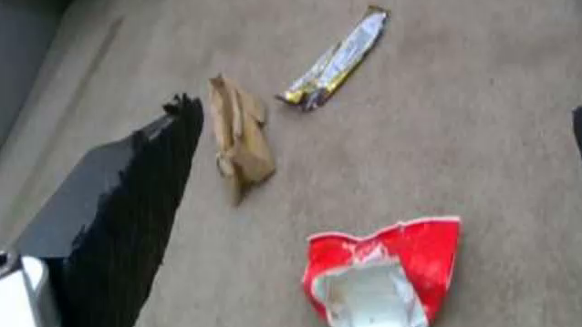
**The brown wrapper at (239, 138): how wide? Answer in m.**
roughly 0.070 m

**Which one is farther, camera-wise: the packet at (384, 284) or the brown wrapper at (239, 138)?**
the brown wrapper

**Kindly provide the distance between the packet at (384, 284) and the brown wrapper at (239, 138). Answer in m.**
roughly 0.294 m

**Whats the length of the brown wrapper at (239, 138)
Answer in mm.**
roughly 153 mm

